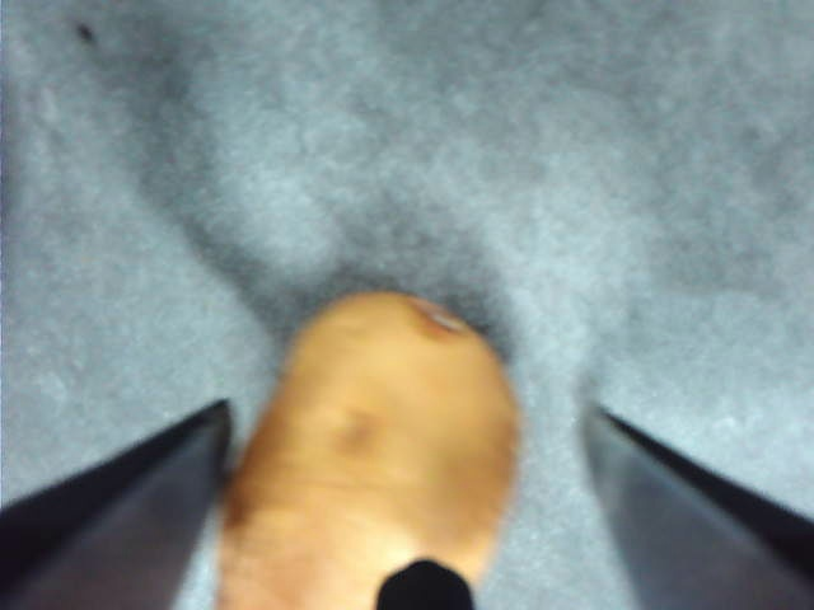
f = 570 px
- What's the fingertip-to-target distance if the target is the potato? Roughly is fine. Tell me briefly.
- About 3 cm straight-line.
